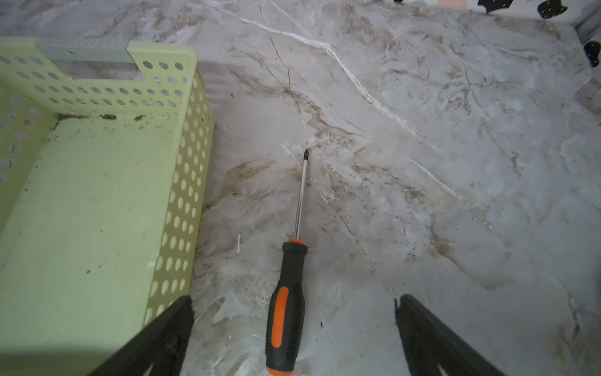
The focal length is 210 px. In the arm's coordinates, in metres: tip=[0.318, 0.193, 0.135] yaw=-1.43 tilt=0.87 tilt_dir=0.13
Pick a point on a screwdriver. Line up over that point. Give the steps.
Screwdriver: at (286, 304)
Going straight down, the gripper lands at: (296, 296)
Gap right in the picture ~ -0.008 m
Gap up in the picture ~ -0.005 m
Picture right, in the arm's axes = (cos(yaw), sin(yaw)) = (cos(-1.43), sin(-1.43)) = (0.140, -0.990)
Picture up, in the arm's axes = (-sin(yaw), cos(yaw)) = (0.990, 0.140)
Move = gap right * picture right + gap up * picture up = -0.008 * (0.140, -0.990) + (-0.005) * (0.990, 0.140) = (-0.006, 0.007) m
Goal = tip + move = (0.318, 0.193) + (-0.006, 0.007) = (0.312, 0.200) m
Length of the move = sqrt((-0.006)**2 + 0.007**2) = 0.009 m
Already lined up (within 0.02 m)? 0.009 < 0.02, so yes
